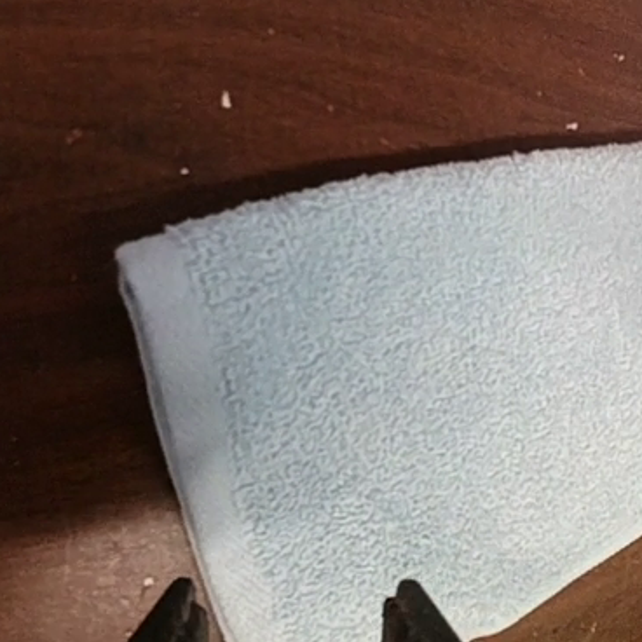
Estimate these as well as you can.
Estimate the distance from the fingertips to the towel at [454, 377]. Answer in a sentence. The towel at [454, 377] is located 3.5 inches from the end effector's fingertips.
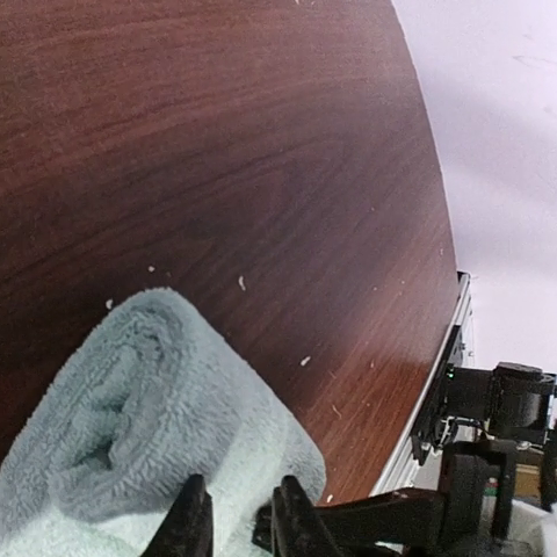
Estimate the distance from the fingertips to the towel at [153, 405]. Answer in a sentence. The towel at [153, 405] is located 1.3 inches from the end effector's fingertips.
